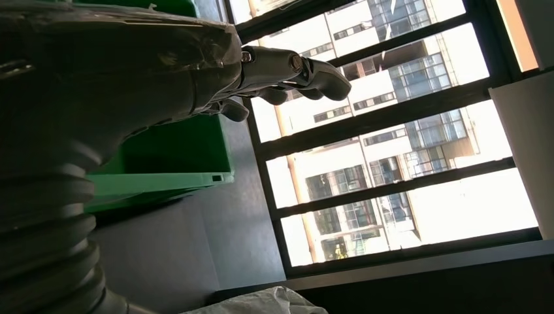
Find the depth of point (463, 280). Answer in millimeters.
About 328 millimeters
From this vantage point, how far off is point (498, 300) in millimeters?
About 319 millimeters
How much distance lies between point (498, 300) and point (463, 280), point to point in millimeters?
About 39 millimeters
